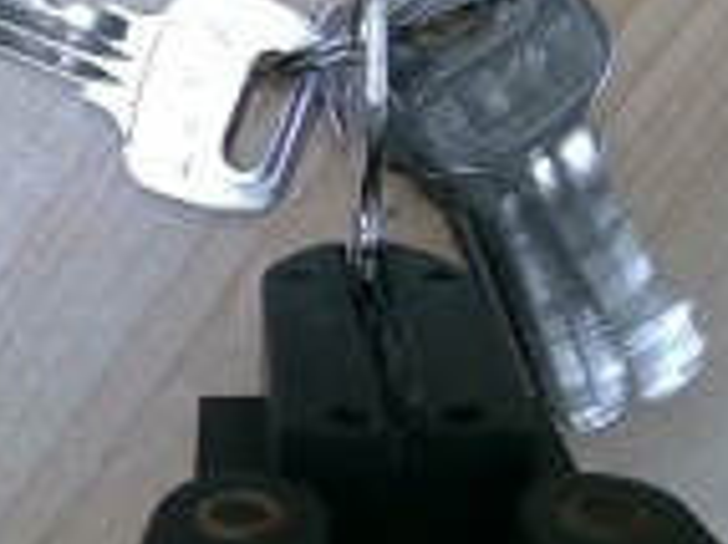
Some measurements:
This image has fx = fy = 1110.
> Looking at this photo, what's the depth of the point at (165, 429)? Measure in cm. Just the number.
13
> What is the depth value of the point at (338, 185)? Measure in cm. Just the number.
13
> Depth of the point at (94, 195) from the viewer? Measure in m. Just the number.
0.12
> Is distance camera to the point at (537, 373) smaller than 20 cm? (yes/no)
yes
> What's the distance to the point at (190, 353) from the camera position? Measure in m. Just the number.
0.13
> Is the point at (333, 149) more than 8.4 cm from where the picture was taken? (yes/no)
yes
